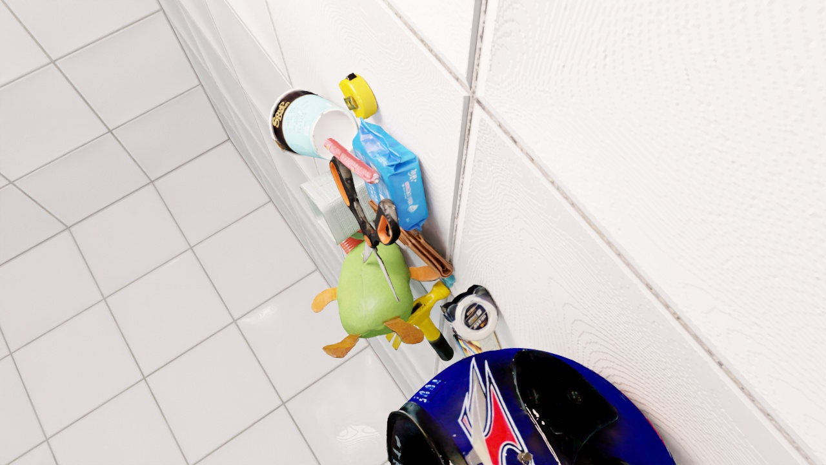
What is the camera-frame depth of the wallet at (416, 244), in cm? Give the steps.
Edges: (369, 202), (452, 275)
True span across the line of sight ≈ 16.3 cm
Span in the image = √((452 − 369)² + (275 − 202)²) = 111 px
Focal length ≈ 590 px
Depth = focal length × true span / span in the image = 590 × 16.3 / 111 = 86.6 cm
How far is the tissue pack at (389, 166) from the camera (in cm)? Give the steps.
Edges: (371, 123), (408, 231)
True span across the line of sight ≈ 14.8 cm
Span in the image = √((408 − 371)² + (231 − 123)²) = 114 px
Depth = focal length × true span / span in the image = 590 × 14.8 / 114 = 76.6 cm
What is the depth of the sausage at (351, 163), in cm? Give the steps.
Edges: (324, 141), (378, 182)
True span across the line of sight ≈ 8.6 cm
Span in the image = √((378 − 324)² + (182 − 141)²) = 68 px
Depth = focal length × true span / span in the image = 590 × 8.6 / 68 = 74.6 cm
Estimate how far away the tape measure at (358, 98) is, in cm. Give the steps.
Edges: (348, 75), (370, 117)
True span across the line of sight ≈ 6.1 cm
Span in the image = √((370 − 348)² + (117 − 75)²) = 47 px
Depth = focal length × true span / span in the image = 590 × 6.1 / 47 = 76.6 cm
